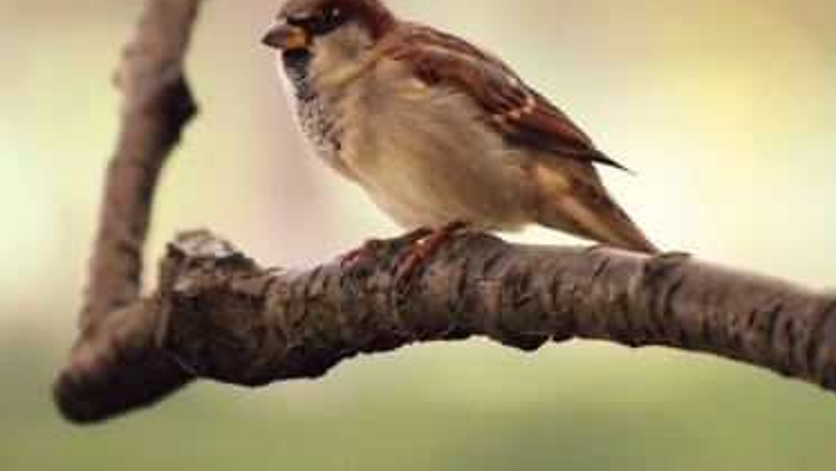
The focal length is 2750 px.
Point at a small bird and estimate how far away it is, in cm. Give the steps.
Pixel: (438, 124)
Opposite edges: (276, 25), (657, 250)
Span in the image = sqrt((657 - 276)^2 + (250 - 25)^2) = 442 px
Physical span ≈ 13.5 cm
Depth = focal length * physical span / span in the image = 2750 * 13.5 / 442 = 84.0 cm
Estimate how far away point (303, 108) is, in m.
0.84
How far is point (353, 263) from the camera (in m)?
0.72
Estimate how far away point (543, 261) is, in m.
0.66
